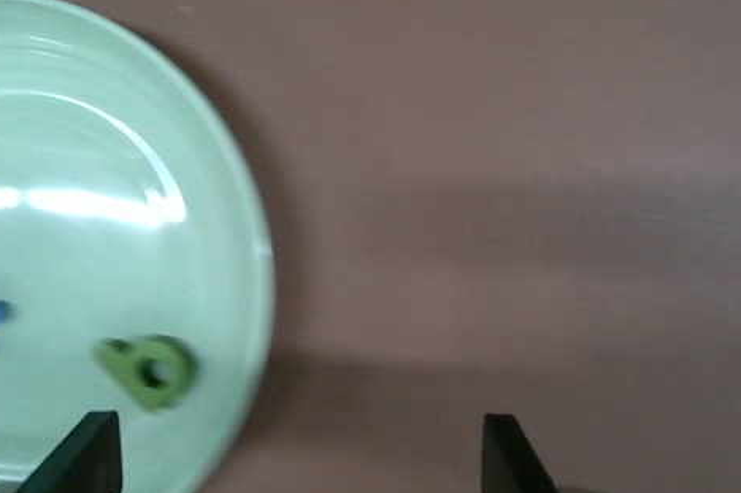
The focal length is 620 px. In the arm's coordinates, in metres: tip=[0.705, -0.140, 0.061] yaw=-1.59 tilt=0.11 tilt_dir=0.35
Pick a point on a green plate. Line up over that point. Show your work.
Green plate: at (19, 149)
Where the gripper would land: (319, 385)
Error right in the image ~ -0.110 m
Error up in the image ~ 0.090 m
Image right, in the arm's axes = (cos(yaw), sin(yaw)) = (cos(-1.59), sin(-1.59)) = (-0.019, -1.000)
Image up, in the arm's axes = (-sin(yaw), cos(yaw)) = (1.000, -0.019)
Move = error right * image right + error up * image up = -0.110 * (-0.019, -1.000) + 0.090 * (1.000, -0.019) = (0.092, 0.108) m
Target = tip + move = (0.705, -0.140) + (0.092, 0.108) = (0.797, -0.032) m
Distance to move = sqrt(0.092**2 + 0.108**2) = 0.142 m
Lined up already (within 0.02 m)? 0.142 >= 0.02, so no
